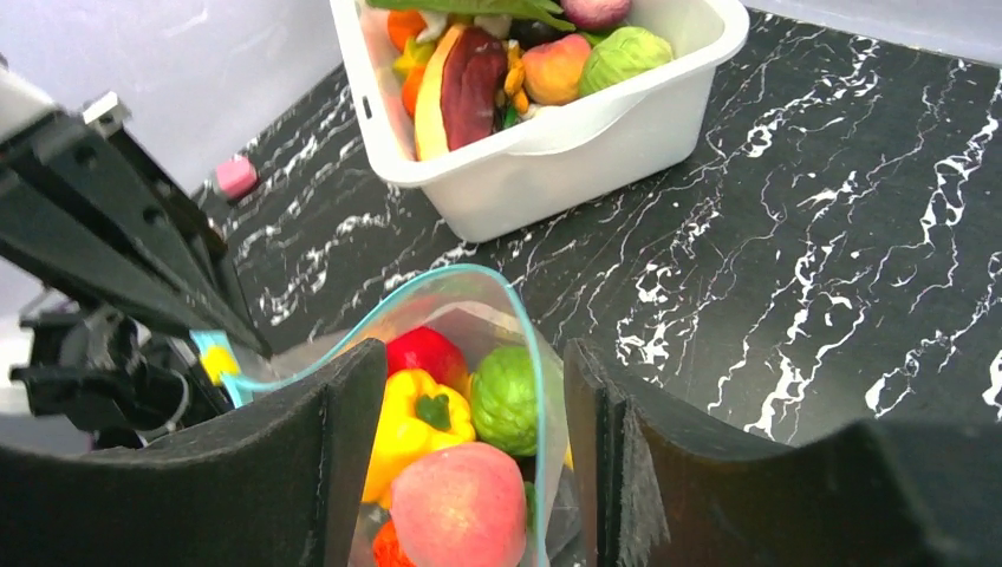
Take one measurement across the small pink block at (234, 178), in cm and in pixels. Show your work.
True size ≈ 5.1 cm
Opposite edges: (217, 187), (254, 169)
Apparent size = sqrt((254 - 217)^2 + (187 - 169)^2) = 41 px
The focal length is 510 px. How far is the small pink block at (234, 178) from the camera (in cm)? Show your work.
Distance = focal length * true size / apparent size = 510 * 5.1 / 41 = 63.4 cm
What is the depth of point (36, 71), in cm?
54.3
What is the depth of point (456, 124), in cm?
49.6
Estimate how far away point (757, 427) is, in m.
0.38
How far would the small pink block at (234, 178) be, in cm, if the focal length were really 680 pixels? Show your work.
Distance = focal length * true size / apparent size = 680 * 5.1 / 41 = 84.6 cm
